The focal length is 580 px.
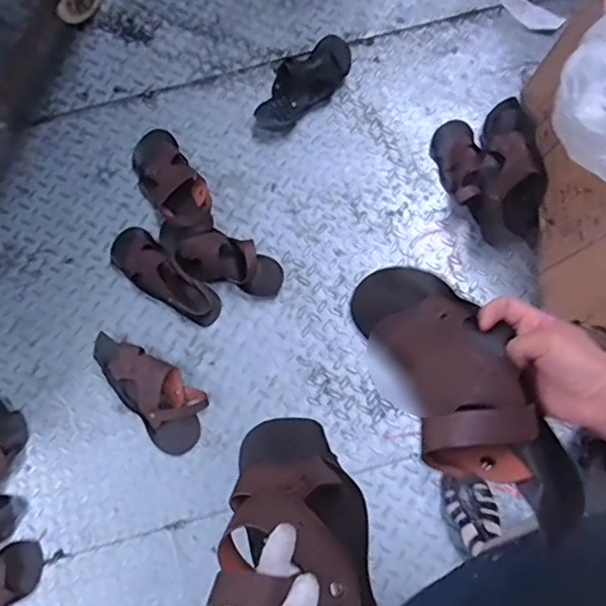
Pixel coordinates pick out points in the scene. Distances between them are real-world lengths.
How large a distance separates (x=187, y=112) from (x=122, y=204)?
0.259 m

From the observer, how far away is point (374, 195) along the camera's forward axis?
1258 mm

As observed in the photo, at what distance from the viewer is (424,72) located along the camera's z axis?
132.4cm

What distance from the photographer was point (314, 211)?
1254 millimetres

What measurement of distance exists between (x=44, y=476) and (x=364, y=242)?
79.6 centimetres

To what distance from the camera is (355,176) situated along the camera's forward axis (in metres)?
1.270

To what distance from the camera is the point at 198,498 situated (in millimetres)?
1120

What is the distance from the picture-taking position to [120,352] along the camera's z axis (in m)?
1.136

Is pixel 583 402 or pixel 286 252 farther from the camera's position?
pixel 286 252

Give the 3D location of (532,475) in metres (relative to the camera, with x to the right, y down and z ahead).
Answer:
(0.169, 0.127, 0.419)

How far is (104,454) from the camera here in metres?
1.135

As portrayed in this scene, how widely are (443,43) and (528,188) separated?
18.58 inches

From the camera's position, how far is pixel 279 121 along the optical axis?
4.229 feet

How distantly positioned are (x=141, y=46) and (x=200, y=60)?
0.142 meters

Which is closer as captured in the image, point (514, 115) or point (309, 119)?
point (514, 115)

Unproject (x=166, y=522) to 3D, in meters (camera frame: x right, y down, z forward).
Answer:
(-0.262, 0.422, 1.109)

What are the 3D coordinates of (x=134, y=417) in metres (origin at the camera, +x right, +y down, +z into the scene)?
(-0.335, 0.229, 1.152)

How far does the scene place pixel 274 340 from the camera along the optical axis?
1186 mm

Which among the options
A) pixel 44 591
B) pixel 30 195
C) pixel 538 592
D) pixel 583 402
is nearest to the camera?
pixel 583 402

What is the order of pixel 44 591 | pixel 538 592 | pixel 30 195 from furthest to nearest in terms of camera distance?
1. pixel 30 195
2. pixel 44 591
3. pixel 538 592

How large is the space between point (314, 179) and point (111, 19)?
63.3cm

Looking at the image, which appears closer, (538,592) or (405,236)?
(538,592)

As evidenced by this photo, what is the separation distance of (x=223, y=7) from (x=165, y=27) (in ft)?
0.484
